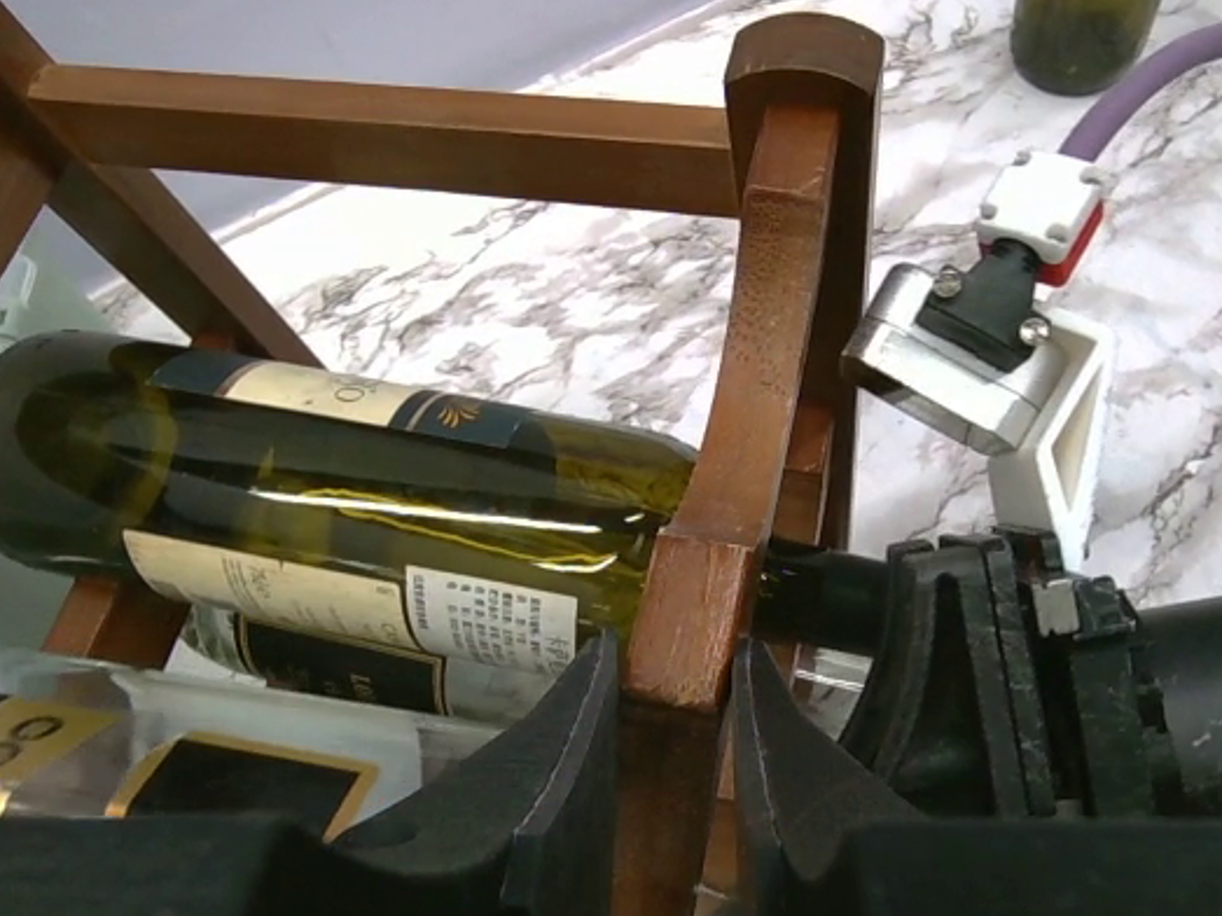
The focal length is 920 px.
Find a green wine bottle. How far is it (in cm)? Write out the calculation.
Position in the image: (318, 501)
Opposite edges: (294, 627), (339, 376)
Apparent size = √((339 - 294)² + (627 - 376)²) = 255 px
Actual size ≈ 7.0 cm
Distance from the camera = focal length · actual size / apparent size = 920 · 7.0 / 255 = 25.3 cm
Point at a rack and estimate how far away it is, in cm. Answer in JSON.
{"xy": [64, 136], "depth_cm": 23.0}
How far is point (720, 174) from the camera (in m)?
0.196
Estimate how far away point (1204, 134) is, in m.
0.490
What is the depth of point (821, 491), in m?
0.275
